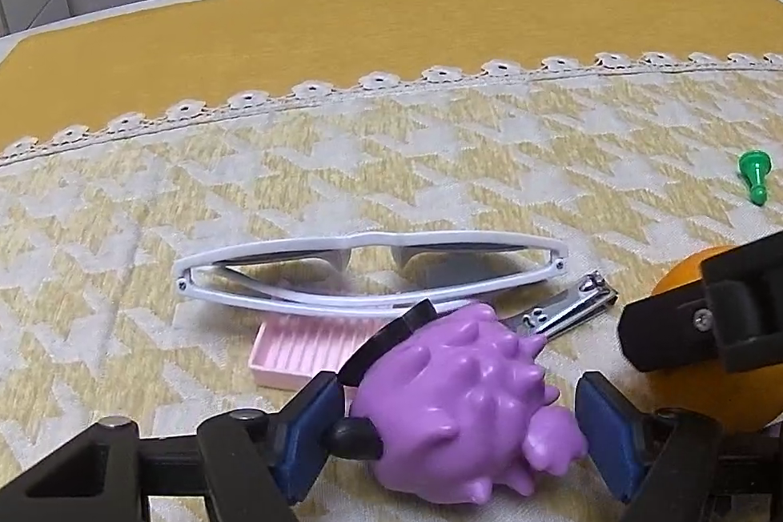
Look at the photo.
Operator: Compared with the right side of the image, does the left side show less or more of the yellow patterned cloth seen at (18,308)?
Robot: More
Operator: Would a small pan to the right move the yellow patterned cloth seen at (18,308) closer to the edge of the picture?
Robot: Yes
